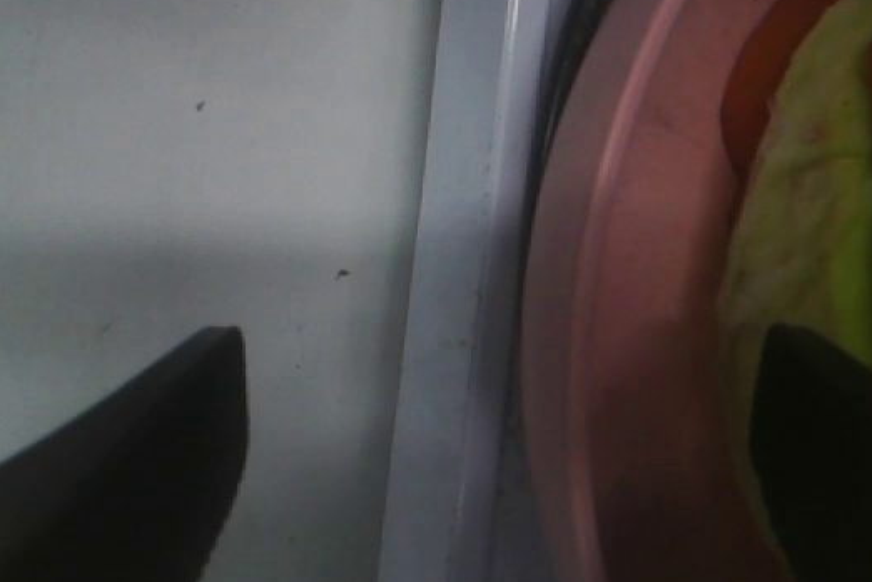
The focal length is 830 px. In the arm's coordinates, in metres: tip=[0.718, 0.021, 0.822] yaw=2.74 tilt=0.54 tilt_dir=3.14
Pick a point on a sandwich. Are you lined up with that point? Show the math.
Sandwich: at (822, 186)
Spot straight below the gripper: (506, 387)
Gap right in the picture ≈ 0.066 m
Gap up in the picture ≈ 0.024 m
Picture right, in the arm's axes = (cos(yaw), sin(yaw)) = (cos(2.74), sin(2.74)) = (-0.920, 0.391)
Picture up, in the arm's axes = (-sin(yaw), cos(yaw)) = (-0.391, -0.920)
Move = gap right × picture right + gap up × picture up = 0.066 × (-0.920, 0.391) + 0.024 × (-0.391, -0.920) = (-0.070, 0.004) m
Target = tip + move = (0.718, 0.021) + (-0.070, 0.004) = (0.648, 0.025) m
Length of the move = √((-0.070)² + 0.004²) = 0.070 m
Lined up (within 0.02 m)? 0.070 ≥ 0.02, so no
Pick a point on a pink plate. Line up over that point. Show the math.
Pink plate: at (638, 221)
Spot straight below the gripper: (506, 387)
Gap right in the picture ≈ 0.039 m
Gap up in the picture ≈ 0.016 m
Picture right, in the arm's axes = (cos(yaw), sin(yaw)) = (cos(2.74), sin(2.74)) = (-0.920, 0.391)
Picture up, in the arm's axes = (-sin(yaw), cos(yaw)) = (-0.391, -0.920)
Move = gap right × picture right + gap up × picture up = 0.039 × (-0.920, 0.391) + 0.016 × (-0.391, -0.920) = (-0.042, 0.001) m
Target = tip + move = (0.718, 0.021) + (-0.042, 0.001) = (0.676, 0.022) m
Length of the move = √((-0.042)² + 0.001²) = 0.042 m
Already lined up (within 0.02 m)? 0.042 ≥ 0.02, so no
